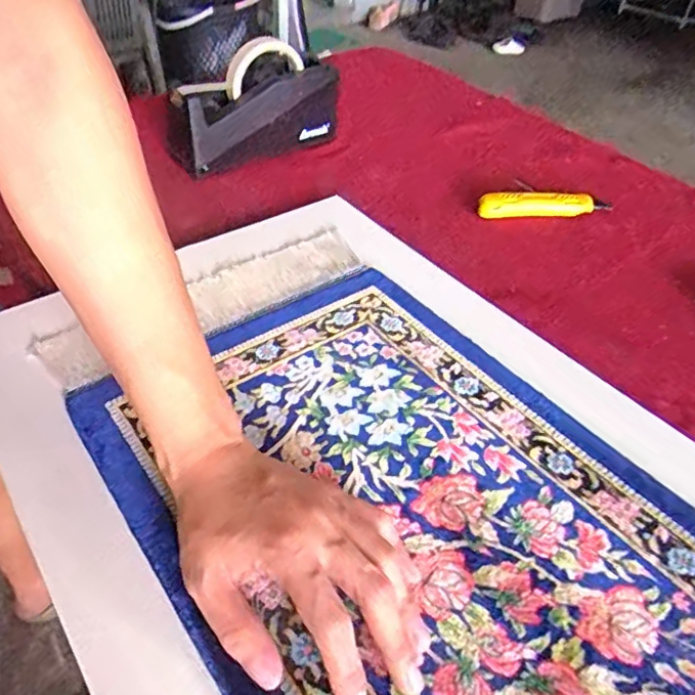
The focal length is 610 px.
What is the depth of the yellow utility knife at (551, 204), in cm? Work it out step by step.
Opposite edges: (476, 209), (610, 205)
Actual size parallel to the image plane: about 14.6 cm
Size in pixels = sqrt((610 - 476)^2 + (209 - 205)^2) = 134 px
Depth = focal length * actual size / size in pixels = 610 * 14.6 / 134 = 66.5 cm
